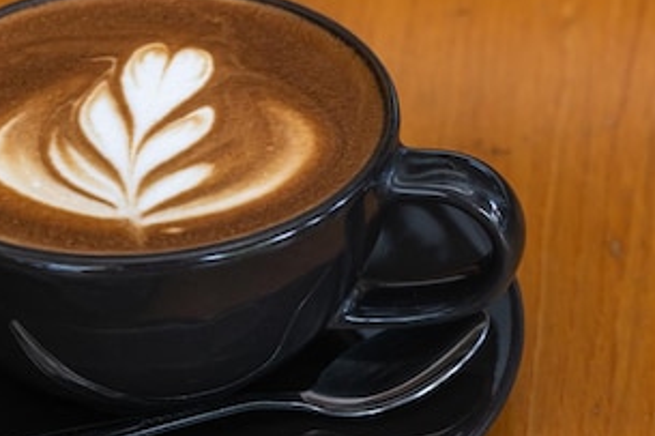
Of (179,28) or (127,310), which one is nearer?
(127,310)

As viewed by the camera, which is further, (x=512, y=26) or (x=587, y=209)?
(x=512, y=26)

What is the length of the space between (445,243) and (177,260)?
15 centimetres

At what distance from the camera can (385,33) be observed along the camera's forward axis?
0.65 meters

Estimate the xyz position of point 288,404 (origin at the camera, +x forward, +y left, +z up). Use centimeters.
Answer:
(43, 1, -5)

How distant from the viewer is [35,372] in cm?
42

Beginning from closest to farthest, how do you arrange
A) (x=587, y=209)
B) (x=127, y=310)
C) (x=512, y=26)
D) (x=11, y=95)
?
(x=127, y=310)
(x=11, y=95)
(x=587, y=209)
(x=512, y=26)

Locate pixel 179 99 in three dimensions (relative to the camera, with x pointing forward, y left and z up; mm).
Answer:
(470, 47, 38)

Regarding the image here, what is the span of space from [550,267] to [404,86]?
13 centimetres

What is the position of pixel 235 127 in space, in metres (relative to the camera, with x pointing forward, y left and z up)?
(0.46, 0.03, 0.03)

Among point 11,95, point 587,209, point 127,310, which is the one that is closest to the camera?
point 127,310

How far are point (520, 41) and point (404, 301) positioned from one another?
22 centimetres

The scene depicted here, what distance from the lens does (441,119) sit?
604 mm

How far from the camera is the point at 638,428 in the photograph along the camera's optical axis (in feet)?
1.50

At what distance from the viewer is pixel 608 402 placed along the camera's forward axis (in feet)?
1.54

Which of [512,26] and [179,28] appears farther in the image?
[512,26]

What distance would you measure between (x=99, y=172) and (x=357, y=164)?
78mm

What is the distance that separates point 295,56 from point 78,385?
0.13 metres

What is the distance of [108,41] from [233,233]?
0.12 metres

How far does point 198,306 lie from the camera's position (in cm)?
39

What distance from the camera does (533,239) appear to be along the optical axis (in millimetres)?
541

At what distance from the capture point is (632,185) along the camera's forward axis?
566 mm

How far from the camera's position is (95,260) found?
0.38 m
